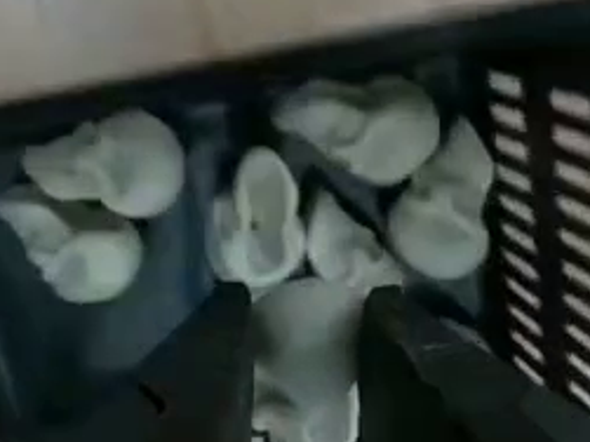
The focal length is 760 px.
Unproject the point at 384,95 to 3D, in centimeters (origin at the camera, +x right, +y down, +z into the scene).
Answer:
(1.8, -2.6, 16.0)

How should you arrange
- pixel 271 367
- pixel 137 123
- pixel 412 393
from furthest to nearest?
pixel 137 123 → pixel 271 367 → pixel 412 393

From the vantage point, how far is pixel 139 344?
0.626ft

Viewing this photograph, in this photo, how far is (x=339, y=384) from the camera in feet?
0.35

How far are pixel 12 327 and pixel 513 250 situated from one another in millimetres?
121

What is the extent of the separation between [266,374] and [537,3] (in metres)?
0.07

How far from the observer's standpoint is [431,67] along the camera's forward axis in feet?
0.56

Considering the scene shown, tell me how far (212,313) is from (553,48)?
87 mm

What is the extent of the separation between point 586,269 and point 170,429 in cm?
10.8

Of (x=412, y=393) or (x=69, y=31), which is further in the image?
(x=69, y=31)

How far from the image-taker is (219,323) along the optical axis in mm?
91

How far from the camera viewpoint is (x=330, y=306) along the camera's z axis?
11.2cm

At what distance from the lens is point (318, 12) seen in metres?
0.17

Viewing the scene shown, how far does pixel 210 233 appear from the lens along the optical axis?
17.7 centimetres

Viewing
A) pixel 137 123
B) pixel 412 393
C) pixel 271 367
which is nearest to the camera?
pixel 412 393

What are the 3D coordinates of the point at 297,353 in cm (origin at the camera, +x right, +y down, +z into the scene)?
(0.0, 1.9, 11.0)

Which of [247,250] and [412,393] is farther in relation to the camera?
[247,250]

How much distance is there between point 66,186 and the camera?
0.516ft

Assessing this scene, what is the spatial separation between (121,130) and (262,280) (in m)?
0.04

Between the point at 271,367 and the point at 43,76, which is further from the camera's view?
the point at 43,76

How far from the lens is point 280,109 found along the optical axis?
163mm

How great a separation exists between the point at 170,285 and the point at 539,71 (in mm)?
95

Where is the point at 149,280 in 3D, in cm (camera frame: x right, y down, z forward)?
(-3.5, 1.4, 18.4)
